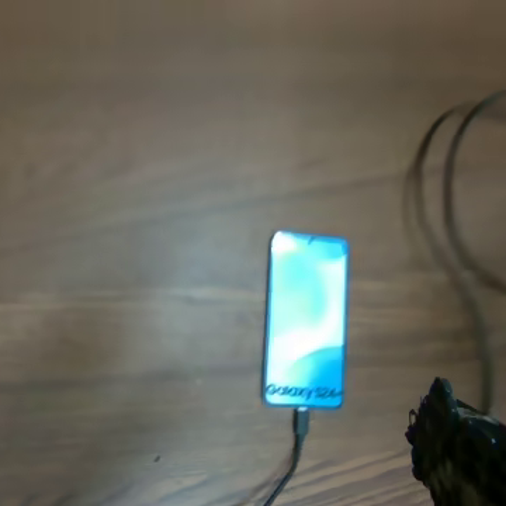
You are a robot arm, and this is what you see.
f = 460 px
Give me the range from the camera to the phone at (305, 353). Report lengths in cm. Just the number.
42.1
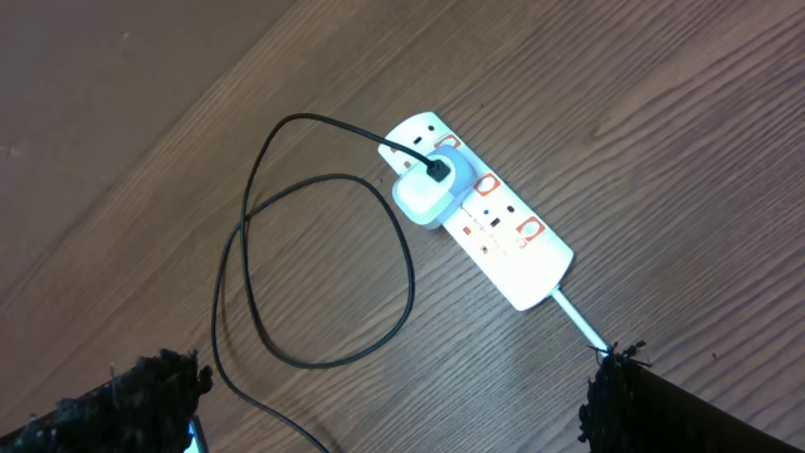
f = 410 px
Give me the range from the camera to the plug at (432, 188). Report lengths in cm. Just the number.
33.7
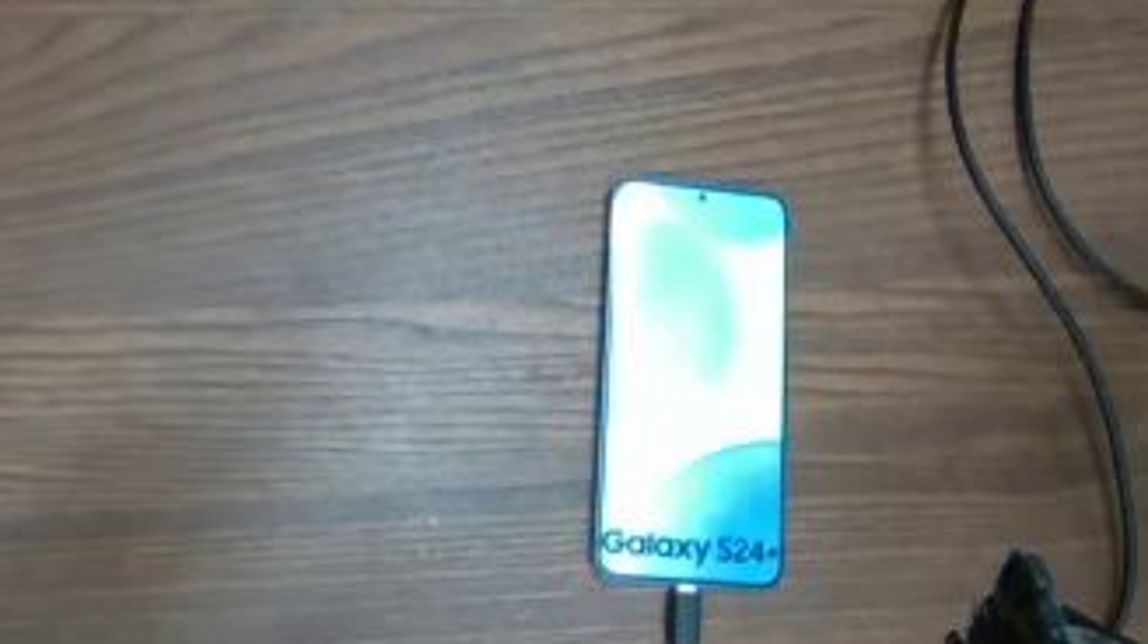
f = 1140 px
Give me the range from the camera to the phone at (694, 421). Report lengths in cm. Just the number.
44.9
